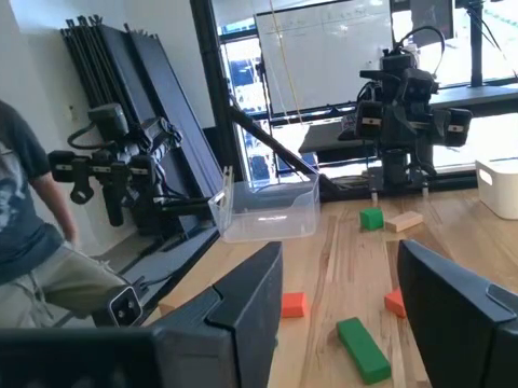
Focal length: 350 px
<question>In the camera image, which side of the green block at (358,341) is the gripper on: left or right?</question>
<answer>Left</answer>
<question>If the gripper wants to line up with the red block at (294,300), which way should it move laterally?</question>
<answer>Left</answer>
